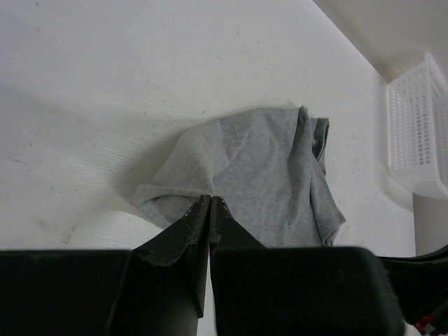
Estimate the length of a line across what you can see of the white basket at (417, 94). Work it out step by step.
Physical size ~ 32.1 cm
Edges: (417, 66), (417, 194)
Size in the image = 194 - 66 = 128 px
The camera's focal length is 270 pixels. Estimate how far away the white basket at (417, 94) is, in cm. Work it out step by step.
Distance = focal length * physical size / size in the image = 270 * 32.1 / 128 = 67.7 cm
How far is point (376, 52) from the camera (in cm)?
69.1
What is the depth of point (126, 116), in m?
0.28
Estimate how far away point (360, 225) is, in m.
0.55
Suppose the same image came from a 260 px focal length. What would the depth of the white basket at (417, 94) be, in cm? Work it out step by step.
Distance = focal length * physical size / size in the image = 260 * 32.1 / 128 = 65.2 cm
